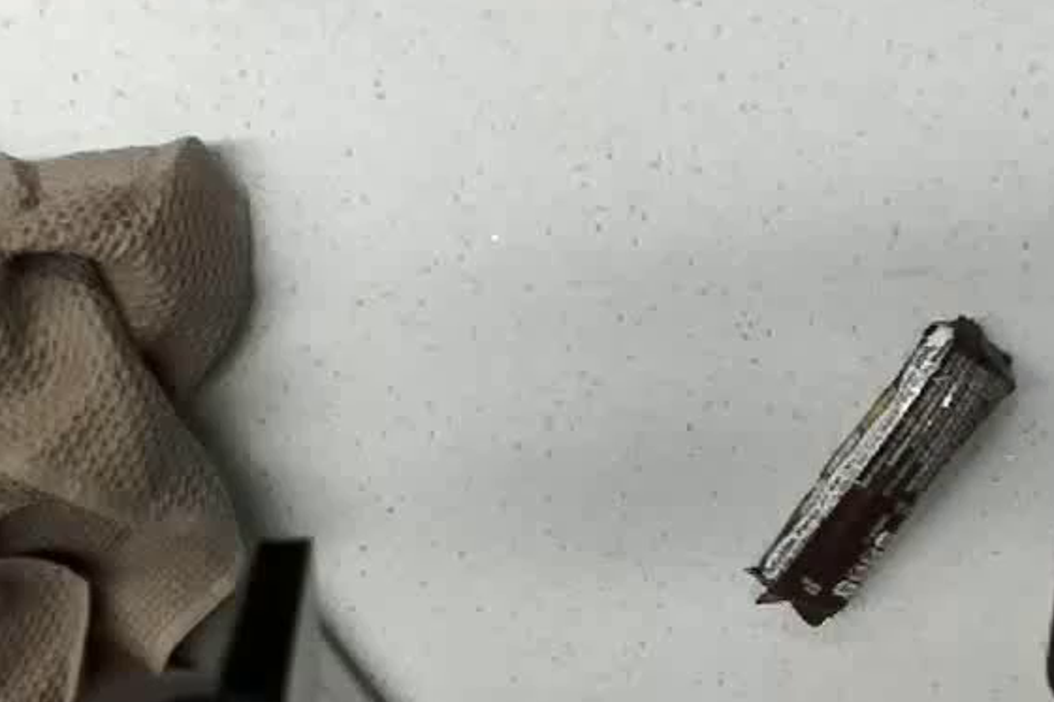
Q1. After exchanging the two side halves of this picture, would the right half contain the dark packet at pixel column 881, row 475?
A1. No

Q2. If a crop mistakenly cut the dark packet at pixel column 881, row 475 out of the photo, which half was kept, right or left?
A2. Left

